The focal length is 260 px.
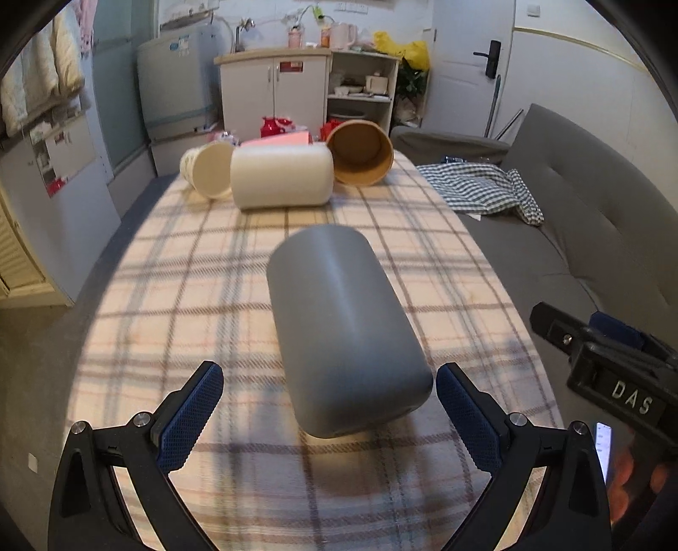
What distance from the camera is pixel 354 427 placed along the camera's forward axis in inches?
3.93

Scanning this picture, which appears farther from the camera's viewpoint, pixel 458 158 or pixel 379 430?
pixel 458 158

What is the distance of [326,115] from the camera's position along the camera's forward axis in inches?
61.21

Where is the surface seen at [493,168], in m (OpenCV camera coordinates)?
(0.627, -0.464, 0.768)

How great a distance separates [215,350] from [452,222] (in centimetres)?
28.5

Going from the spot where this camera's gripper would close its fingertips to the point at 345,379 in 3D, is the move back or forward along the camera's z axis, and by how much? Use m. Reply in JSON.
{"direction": "back", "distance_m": 0.036}

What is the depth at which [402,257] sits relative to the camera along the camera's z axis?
0.24m

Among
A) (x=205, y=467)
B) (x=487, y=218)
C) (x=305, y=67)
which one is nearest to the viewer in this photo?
(x=205, y=467)

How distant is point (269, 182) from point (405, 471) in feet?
0.86

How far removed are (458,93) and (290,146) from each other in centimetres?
167.5

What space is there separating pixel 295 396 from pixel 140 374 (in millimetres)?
126

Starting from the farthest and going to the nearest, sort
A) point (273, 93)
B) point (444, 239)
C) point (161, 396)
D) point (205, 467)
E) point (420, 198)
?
point (273, 93) > point (420, 198) > point (444, 239) > point (161, 396) > point (205, 467)

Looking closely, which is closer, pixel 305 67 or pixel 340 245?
pixel 340 245

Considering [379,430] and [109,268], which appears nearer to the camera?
[379,430]

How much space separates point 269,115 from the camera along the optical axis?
143.9cm

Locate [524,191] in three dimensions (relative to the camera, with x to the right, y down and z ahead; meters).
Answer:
(0.738, -0.370, 0.721)

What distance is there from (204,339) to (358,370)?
125 mm

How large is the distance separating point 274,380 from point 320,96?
181.7 cm

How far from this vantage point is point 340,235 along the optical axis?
0.459 feet

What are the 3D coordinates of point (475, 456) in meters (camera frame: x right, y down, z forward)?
(0.051, 0.058, 0.066)

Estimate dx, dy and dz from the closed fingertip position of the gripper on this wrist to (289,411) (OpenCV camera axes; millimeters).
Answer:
(-23, 38, 12)

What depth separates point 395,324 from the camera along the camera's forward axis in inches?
4.34

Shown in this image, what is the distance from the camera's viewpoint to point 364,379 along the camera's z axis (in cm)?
9.3

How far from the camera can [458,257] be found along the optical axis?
0.24m

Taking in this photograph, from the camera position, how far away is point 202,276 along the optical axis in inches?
8.17

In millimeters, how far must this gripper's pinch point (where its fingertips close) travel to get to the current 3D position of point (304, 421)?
37

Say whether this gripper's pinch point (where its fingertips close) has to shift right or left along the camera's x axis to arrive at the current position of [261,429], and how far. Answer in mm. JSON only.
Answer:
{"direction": "left", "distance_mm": 39}
